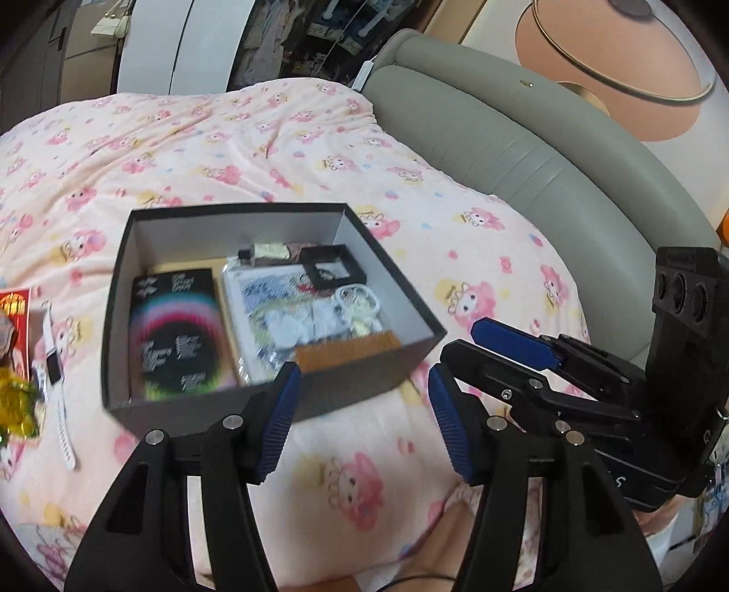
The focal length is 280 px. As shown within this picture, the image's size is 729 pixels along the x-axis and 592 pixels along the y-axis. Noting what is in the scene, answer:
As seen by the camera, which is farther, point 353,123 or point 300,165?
point 353,123

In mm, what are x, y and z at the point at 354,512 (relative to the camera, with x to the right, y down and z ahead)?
(-7, 205, 210)

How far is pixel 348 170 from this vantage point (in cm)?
56.5

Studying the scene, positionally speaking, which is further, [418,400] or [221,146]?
[221,146]

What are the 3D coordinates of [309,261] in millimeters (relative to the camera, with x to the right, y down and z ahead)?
(-67, -46, 351)

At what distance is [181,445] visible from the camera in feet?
0.208

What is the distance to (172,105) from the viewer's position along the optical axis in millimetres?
585

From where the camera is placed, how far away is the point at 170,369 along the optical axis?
202 mm

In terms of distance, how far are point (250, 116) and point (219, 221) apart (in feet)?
2.087

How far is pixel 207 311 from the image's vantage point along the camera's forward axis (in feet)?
0.850

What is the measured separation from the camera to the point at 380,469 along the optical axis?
0.827ft

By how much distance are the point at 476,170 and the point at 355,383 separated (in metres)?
0.717

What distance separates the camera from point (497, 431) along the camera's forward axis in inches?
2.75

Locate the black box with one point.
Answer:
(220, 411)

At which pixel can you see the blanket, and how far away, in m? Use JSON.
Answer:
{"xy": [274, 150], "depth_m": 0.574}

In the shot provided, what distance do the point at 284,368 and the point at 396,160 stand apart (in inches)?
26.48

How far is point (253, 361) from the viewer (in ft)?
0.816

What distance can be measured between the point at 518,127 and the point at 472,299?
648 mm

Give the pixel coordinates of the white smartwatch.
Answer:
[53, 369]

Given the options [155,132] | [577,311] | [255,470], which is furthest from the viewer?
[155,132]
